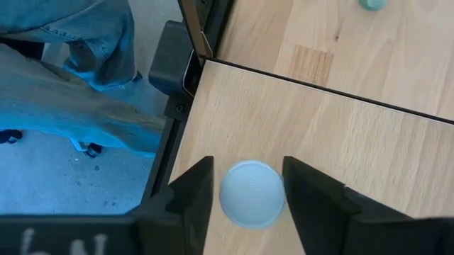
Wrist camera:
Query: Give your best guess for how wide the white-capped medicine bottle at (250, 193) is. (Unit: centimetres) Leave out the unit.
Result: 2.6
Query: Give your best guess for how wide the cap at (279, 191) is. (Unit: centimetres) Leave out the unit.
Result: 2.5
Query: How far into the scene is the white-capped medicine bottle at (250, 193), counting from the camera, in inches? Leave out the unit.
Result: 3.5
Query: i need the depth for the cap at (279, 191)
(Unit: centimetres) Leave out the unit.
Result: 8.9
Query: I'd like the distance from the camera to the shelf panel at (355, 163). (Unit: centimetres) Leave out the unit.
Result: 15.0
